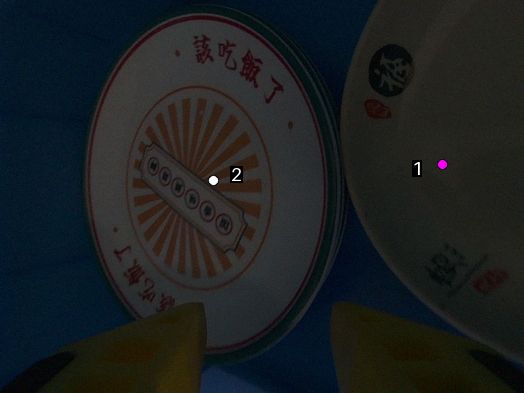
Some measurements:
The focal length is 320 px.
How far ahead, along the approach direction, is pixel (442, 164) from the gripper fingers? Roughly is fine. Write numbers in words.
thirty-eight millimetres
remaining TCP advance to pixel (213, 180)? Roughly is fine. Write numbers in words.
eighty-nine millimetres
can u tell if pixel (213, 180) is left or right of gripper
left
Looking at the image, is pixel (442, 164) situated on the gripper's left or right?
right
